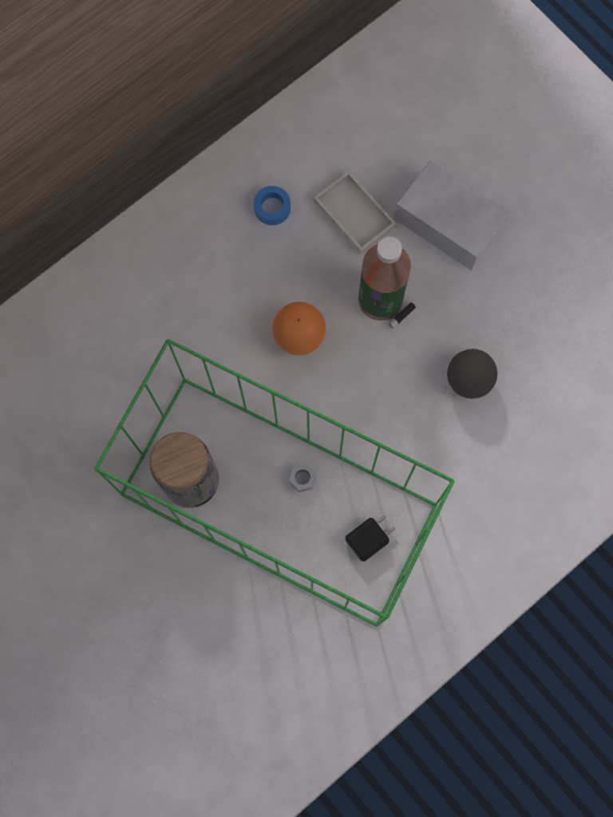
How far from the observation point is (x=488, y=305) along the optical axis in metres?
1.542

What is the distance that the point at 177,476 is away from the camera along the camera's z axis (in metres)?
1.340

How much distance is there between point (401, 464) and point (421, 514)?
7.2 centimetres

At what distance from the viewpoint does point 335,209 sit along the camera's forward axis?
1.574 m

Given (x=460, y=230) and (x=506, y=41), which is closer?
(x=460, y=230)

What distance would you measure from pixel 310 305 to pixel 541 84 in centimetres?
49.1

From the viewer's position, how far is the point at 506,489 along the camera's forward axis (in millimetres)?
1481

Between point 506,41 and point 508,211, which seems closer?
point 508,211

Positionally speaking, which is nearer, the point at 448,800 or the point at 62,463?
the point at 62,463

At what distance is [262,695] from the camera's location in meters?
1.420

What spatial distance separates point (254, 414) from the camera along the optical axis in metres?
1.501

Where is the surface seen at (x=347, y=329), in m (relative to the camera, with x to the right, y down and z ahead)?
(0.057, -0.109, 1.535)

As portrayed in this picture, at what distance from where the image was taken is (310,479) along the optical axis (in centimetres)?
146.8

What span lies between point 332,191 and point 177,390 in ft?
1.185

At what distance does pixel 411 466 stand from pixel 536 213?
40.8 cm

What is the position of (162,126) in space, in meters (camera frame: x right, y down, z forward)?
(-0.228, -0.447, 1.763)

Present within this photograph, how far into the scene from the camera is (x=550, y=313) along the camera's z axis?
1539mm
